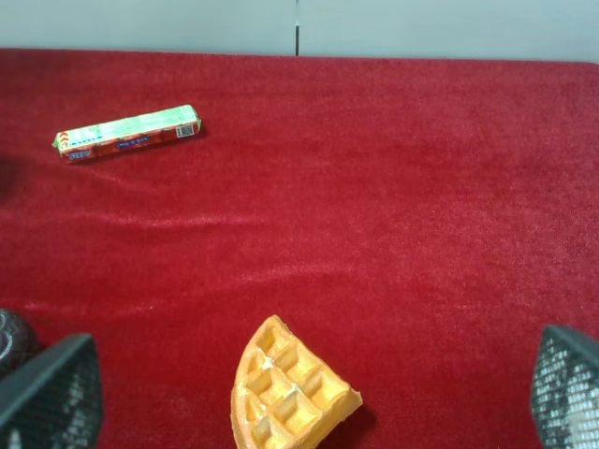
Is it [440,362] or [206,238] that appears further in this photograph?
[206,238]

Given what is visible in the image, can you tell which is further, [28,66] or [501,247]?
[28,66]

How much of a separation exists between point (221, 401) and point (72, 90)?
1.275 feet

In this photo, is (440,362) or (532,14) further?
(532,14)

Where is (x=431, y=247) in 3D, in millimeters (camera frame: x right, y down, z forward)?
(109, 19, 476)

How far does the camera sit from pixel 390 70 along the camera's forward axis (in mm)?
642

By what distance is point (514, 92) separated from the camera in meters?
0.620

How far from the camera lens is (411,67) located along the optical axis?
64.7cm

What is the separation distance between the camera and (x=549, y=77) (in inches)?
25.18

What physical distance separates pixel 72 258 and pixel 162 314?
9.5 centimetres

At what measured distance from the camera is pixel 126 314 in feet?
1.407

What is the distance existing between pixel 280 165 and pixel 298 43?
19.8 cm

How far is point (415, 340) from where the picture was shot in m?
0.420

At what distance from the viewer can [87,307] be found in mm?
433

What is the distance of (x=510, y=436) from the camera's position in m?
0.376

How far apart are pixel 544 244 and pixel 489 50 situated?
0.933 feet

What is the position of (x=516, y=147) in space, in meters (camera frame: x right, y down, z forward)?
(0.210, -0.076, 0.562)

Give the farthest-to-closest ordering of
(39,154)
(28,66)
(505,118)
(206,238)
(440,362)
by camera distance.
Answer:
(28,66), (505,118), (39,154), (206,238), (440,362)

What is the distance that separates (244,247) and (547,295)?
24.2 cm

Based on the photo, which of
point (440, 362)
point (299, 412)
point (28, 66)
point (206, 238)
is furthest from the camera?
point (28, 66)

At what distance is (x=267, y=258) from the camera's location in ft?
1.527

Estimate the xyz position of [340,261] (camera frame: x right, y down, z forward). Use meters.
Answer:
(0.031, 0.030, 0.465)

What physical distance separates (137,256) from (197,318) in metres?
0.079
